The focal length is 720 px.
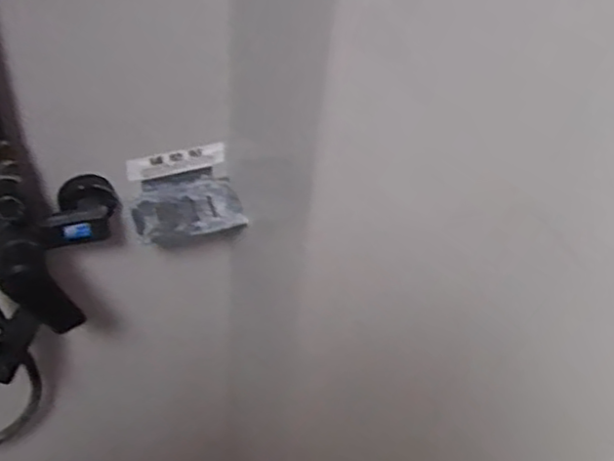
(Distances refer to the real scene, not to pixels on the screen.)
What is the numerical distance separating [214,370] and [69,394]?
198 mm

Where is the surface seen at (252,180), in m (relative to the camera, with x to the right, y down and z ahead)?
(-0.061, -0.056, 0.803)

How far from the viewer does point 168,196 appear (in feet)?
2.529

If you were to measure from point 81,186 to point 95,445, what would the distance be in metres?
0.468

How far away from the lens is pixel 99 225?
718 millimetres

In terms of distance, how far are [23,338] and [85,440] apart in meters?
0.334

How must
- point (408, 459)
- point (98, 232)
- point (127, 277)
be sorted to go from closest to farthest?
point (98, 232)
point (127, 277)
point (408, 459)

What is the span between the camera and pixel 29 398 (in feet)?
2.895

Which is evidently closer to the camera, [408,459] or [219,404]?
[219,404]

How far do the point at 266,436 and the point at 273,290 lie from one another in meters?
0.304

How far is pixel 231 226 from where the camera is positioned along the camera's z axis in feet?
2.479

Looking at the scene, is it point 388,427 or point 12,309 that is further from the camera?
point 388,427

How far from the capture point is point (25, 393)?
87.5cm

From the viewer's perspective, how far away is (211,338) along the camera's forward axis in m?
0.972

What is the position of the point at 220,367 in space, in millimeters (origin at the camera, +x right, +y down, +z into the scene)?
(-123, 193, 1011)

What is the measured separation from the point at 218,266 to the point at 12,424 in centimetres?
33.2

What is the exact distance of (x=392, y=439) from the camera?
1190mm

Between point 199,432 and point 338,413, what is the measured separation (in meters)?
0.221

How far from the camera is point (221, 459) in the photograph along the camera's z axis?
1149 millimetres

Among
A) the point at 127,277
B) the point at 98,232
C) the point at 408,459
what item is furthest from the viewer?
the point at 408,459

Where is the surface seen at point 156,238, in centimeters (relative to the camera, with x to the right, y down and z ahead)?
(-15.5, 0.9, 73.8)

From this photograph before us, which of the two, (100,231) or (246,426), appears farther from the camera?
(246,426)

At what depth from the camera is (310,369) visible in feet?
3.523
